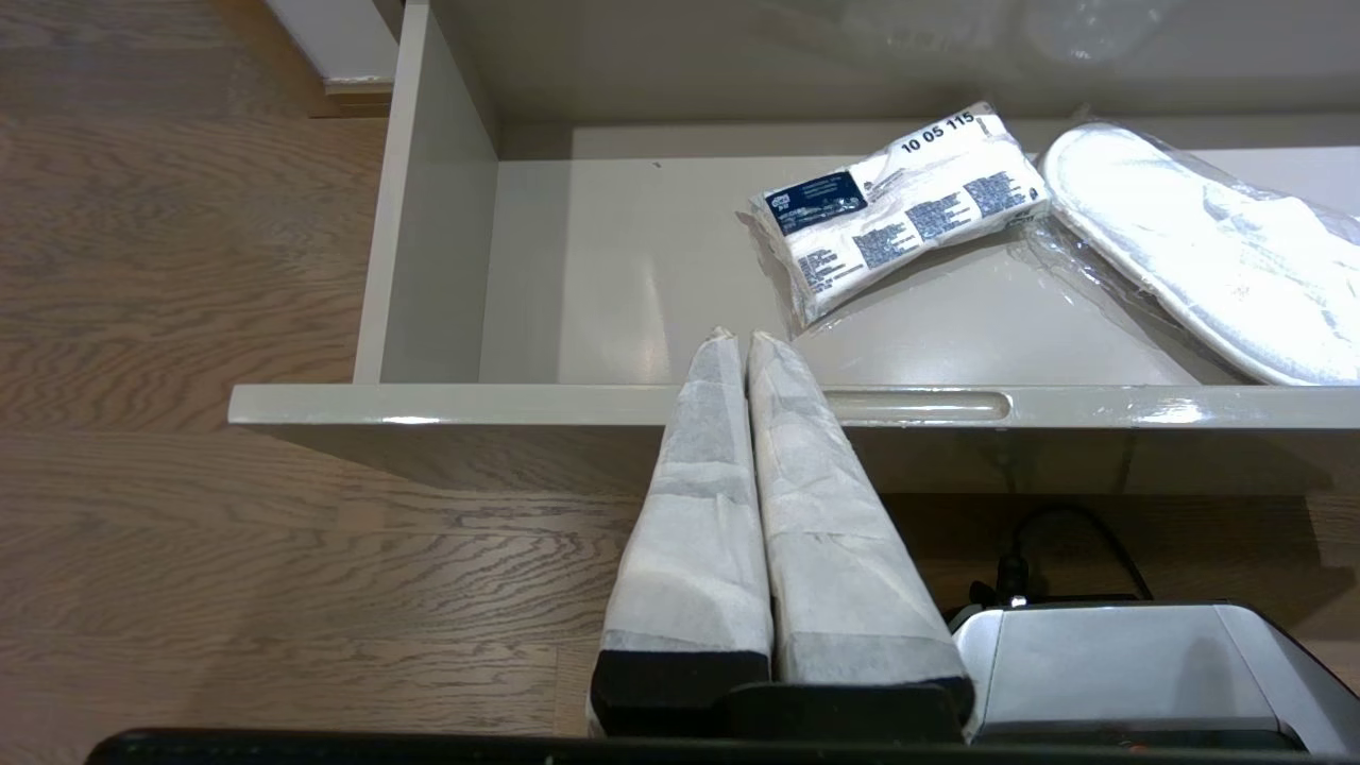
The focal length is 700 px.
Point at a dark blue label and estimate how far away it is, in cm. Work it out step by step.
Position in the image: (816, 203)
Edges: (774, 216), (858, 187)
Span in pixels = √((858 − 774)² + (216 − 187)²) = 89 px
Actual span ≈ 6.8 cm
Distance from the camera = focal length × actual span / span in pixels = 700 × 6.8 / 89 = 53.5 cm
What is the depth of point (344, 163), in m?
1.066
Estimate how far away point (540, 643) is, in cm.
84.8
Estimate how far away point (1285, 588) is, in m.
0.827
